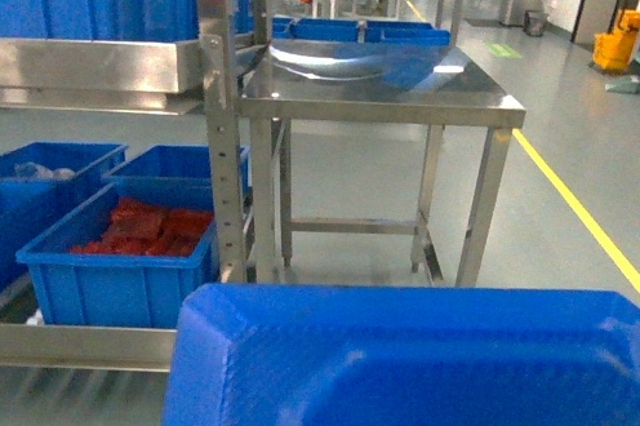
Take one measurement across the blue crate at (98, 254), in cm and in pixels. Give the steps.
True size ≈ 37.5 cm
Opposite edges: (20, 252), (217, 259)
Apparent size = √((217 - 20)² + (259 - 252)²) = 197 px
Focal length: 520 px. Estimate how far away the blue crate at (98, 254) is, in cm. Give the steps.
Distance = focal length × true size / apparent size = 520 × 37.5 / 197 = 99.0 cm
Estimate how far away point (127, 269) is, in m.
1.011
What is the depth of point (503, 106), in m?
1.004
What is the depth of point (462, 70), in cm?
126.0
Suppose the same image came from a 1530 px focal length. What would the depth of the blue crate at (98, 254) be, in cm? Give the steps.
Distance = focal length × true size / apparent size = 1530 × 37.5 / 197 = 291.2 cm
